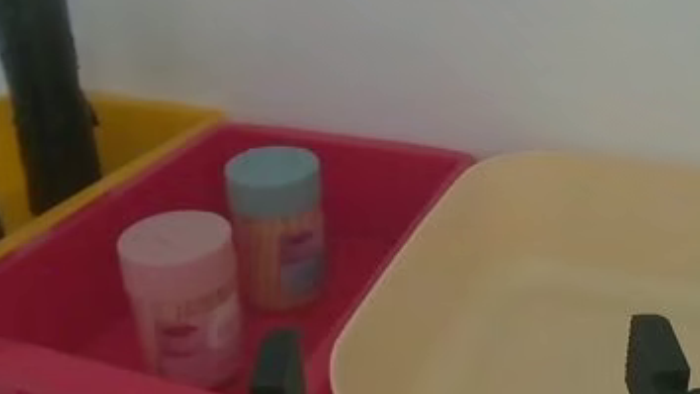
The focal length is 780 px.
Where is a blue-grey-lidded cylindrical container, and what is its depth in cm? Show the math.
Pixel: (273, 181)
Edges: (270, 146), (284, 308)
Size in pixels = √((284 − 270)² + (308 − 146)²) = 163 px
True size ≈ 8.8 cm
Depth = focal length × true size ÷ size in pixels = 780 × 8.8 ÷ 163 = 42.1 cm
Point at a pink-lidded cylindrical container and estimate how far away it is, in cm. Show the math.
Pixel: (178, 260)
Edges: (133, 307), (235, 293)
Size in pixels = √((235 − 133)² + (307 − 293)²) = 103 px
True size ≈ 4.3 cm
Depth = focal length × true size ÷ size in pixels = 780 × 4.3 ÷ 103 = 32.6 cm
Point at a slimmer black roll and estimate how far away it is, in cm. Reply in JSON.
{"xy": [28, 12], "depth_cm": 44.1}
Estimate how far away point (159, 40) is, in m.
0.522
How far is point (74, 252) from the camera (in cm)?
38.2
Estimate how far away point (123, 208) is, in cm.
41.4
